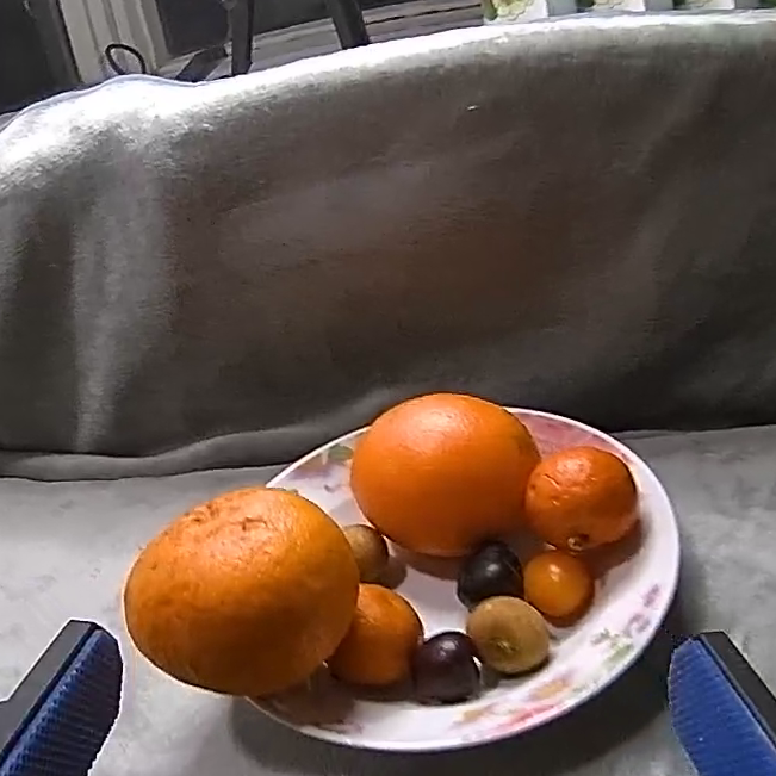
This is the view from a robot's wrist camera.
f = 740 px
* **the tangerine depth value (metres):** 0.244
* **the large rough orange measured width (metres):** 0.068
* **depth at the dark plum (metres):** 0.228
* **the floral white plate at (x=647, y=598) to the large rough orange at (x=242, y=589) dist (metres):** 0.131
